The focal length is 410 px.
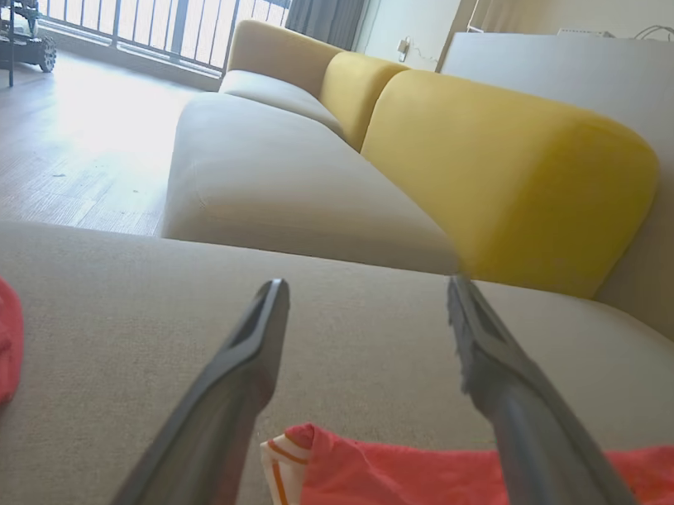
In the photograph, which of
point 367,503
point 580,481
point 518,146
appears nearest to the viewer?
point 580,481

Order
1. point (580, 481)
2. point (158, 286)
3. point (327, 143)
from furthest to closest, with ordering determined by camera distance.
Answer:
1. point (327, 143)
2. point (158, 286)
3. point (580, 481)

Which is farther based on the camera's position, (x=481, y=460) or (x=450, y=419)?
(x=450, y=419)

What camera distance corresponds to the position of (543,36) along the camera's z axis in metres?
1.25

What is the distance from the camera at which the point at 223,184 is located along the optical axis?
2.413 ft

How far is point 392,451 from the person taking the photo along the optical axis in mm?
262

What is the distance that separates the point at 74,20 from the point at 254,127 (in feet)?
10.59

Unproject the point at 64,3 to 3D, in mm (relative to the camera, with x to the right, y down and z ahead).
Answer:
(-2151, -1972, 3249)

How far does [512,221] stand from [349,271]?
464 millimetres

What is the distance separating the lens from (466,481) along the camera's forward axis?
0.26m

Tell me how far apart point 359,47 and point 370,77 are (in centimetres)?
170.9

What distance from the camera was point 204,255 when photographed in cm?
44.5

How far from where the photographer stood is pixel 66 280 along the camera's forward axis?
34.7cm

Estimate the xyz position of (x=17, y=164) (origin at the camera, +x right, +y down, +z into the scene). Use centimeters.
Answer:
(-102.6, -28.5, 133.9)

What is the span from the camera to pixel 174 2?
133.60 inches

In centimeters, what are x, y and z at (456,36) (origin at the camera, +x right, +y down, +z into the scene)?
(54.9, -99.7, 182.4)

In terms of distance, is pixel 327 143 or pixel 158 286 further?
pixel 327 143

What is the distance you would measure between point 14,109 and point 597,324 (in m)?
2.25

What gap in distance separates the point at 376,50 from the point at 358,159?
195.9cm

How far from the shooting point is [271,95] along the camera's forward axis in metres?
1.92

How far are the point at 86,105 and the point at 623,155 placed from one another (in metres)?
2.37

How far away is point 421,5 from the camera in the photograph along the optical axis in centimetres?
221.5

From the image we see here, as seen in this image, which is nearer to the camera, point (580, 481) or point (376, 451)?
point (580, 481)
